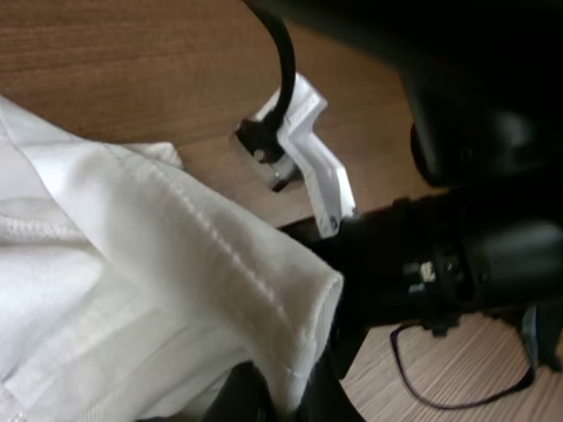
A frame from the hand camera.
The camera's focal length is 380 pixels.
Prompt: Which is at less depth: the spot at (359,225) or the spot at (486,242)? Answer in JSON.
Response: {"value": "spot at (486,242)"}

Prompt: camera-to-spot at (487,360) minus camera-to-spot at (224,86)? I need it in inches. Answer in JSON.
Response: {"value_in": 3.8}

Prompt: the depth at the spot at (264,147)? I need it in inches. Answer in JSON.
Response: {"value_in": 7.3}

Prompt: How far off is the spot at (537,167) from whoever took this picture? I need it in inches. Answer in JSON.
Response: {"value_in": 5.2}

